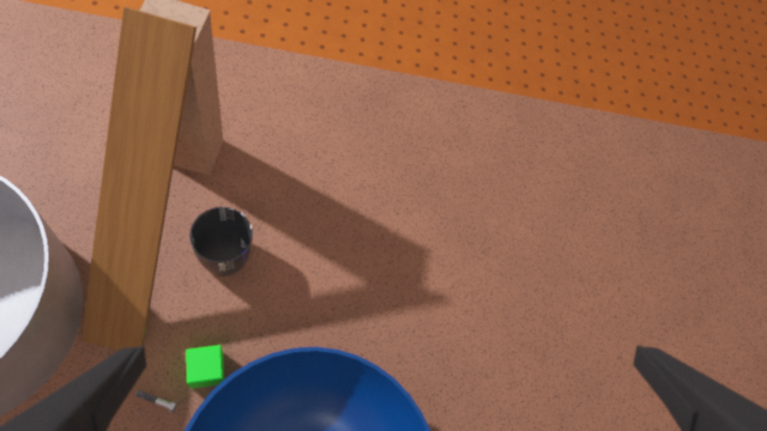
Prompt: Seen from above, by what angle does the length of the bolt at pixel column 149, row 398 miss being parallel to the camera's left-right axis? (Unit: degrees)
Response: 19 degrees

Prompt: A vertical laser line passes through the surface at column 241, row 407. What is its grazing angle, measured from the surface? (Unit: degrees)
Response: 41 degrees

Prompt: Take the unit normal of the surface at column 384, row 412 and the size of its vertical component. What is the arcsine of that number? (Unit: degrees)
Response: 38 degrees

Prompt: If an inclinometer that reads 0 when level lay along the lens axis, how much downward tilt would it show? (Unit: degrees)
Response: 62 degrees

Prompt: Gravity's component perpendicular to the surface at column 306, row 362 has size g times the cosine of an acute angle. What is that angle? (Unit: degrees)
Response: 66 degrees

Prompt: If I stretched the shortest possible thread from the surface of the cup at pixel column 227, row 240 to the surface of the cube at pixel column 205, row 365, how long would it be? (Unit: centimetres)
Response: 5.9 centimeters

